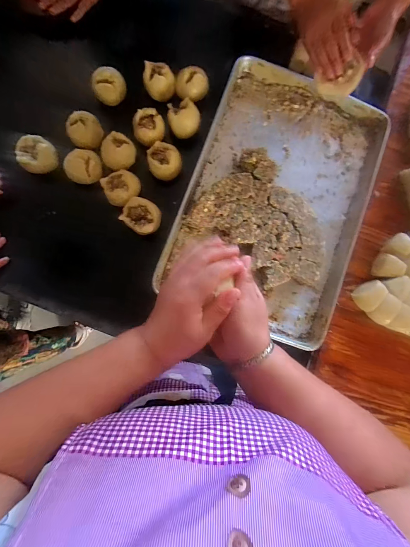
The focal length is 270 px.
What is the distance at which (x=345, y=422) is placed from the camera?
293 mm

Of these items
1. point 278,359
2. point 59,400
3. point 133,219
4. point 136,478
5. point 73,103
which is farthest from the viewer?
point 73,103

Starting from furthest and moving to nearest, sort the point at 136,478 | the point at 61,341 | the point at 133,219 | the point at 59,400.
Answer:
the point at 61,341 → the point at 133,219 → the point at 59,400 → the point at 136,478

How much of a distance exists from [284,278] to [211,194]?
0.248m

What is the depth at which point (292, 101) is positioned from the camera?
26.77 inches

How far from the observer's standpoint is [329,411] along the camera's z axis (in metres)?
0.298

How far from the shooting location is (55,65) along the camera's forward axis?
731 mm

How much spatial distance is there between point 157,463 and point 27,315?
1304 millimetres

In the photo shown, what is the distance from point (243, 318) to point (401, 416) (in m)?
0.600

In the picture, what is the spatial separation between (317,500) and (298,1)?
31.34 inches

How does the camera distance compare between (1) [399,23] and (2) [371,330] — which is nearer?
(2) [371,330]

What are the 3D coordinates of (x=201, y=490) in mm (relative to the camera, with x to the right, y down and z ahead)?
(-2, 148, 185)

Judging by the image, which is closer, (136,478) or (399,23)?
(136,478)

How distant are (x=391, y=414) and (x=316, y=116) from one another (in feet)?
2.434

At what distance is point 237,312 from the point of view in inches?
11.84

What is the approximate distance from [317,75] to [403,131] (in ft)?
1.001

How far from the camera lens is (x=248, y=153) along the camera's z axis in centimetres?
62.1

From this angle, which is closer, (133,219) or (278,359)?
(278,359)

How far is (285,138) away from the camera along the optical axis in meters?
0.684

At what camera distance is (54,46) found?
2.311 ft

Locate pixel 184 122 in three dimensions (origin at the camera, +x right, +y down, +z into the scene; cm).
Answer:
(-4.7, -34.8, 62.7)

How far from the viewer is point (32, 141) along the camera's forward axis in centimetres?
58.7

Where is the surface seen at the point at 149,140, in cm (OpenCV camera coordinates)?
(-12.8, -30.4, 62.1)
